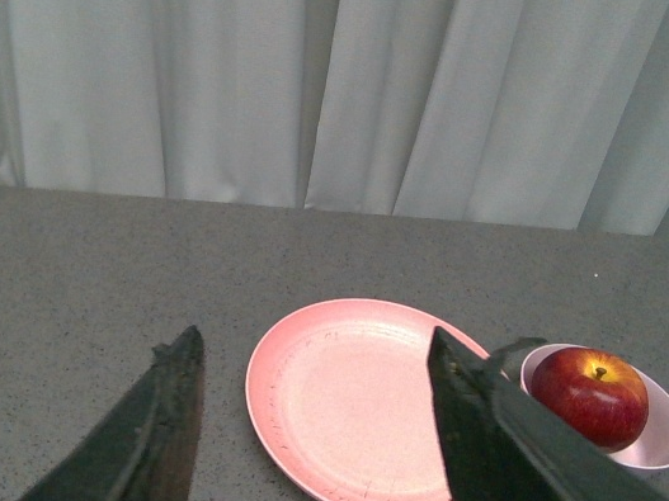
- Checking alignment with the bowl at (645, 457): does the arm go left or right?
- right
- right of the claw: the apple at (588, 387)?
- yes
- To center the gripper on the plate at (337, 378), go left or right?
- right
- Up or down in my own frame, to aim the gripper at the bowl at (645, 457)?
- down
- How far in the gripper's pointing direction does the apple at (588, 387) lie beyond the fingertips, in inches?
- around 7.7 in
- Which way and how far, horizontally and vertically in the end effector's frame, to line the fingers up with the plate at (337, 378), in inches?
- right: 2.2 in; down: 10.2 in
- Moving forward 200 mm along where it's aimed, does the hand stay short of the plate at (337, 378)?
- yes
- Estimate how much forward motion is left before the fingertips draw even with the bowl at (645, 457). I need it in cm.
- around 17.9 cm
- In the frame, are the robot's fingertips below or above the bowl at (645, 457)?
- above
